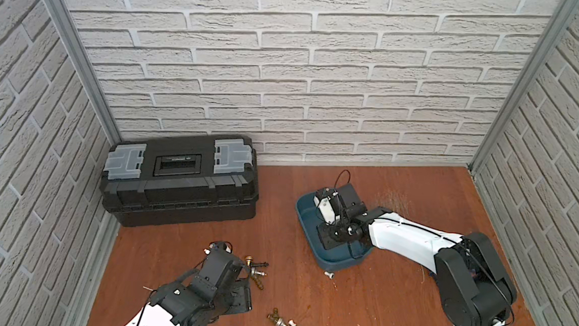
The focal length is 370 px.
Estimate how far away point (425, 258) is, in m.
0.596
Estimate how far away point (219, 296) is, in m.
0.661
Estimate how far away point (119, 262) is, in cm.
100.4
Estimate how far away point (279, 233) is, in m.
1.065
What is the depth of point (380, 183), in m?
1.191
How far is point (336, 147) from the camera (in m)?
1.216
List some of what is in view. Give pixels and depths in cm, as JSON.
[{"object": "black toolbox grey latches", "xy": [195, 177], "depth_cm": 95.5}]
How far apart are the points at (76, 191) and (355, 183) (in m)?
0.807
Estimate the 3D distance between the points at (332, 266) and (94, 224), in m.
0.698
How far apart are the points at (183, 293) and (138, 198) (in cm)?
45.3
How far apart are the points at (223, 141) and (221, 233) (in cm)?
26.4
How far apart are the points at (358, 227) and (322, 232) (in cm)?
17.3
